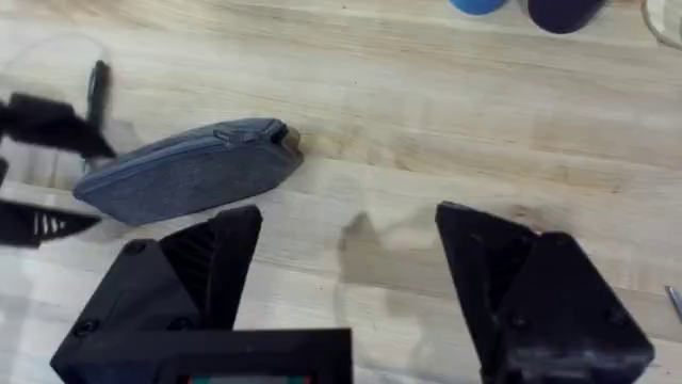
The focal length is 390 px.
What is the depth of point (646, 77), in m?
0.443
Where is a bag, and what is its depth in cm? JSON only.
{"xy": [192, 170], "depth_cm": 40.6}
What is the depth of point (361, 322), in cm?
43.8
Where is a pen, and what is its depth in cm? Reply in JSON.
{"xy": [98, 88], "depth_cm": 50.0}
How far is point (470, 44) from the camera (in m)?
0.467
